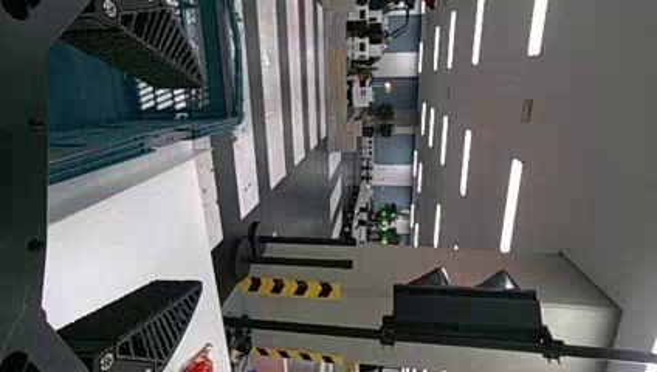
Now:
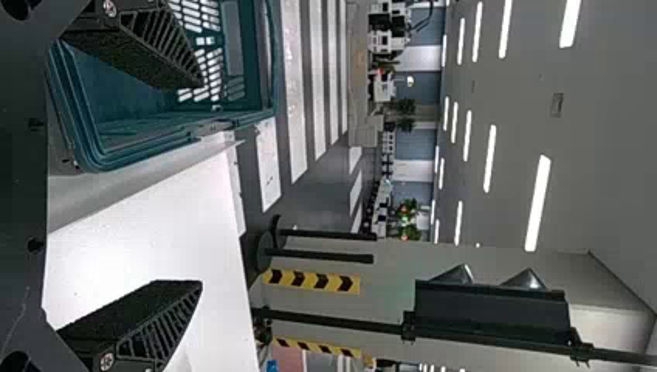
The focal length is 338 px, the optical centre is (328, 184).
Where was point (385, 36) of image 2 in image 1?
[362, 42]
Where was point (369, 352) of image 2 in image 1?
[350, 358]
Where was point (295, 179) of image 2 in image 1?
[273, 185]
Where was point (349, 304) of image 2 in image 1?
[329, 310]
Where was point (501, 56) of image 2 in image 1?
[474, 63]
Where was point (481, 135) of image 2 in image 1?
[457, 140]
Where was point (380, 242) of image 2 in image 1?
[359, 247]
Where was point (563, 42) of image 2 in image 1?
[531, 51]
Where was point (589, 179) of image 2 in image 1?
[558, 181]
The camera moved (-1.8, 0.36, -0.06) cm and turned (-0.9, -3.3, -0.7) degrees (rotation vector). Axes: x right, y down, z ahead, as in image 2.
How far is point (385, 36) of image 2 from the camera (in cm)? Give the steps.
Match in image 1: (362, 42)
Lens distortion: small
Without the rotation = (362, 42) rotated by (0.9, 3.3, 0.7) degrees = (384, 35)
Disparity in x = 384 - 385 = -1 px, too small to triangulate
Depth ≈ 831.9 cm
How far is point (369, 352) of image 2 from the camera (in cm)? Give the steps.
Match in image 1: (350, 358)
Lens distortion: small
Without the rotation = (350, 358) rotated by (0.9, 3.3, 0.7) degrees = (367, 353)
Disparity in x = 367 - 369 = -2 px, too small to triangulate
Depth ≈ 267.7 cm
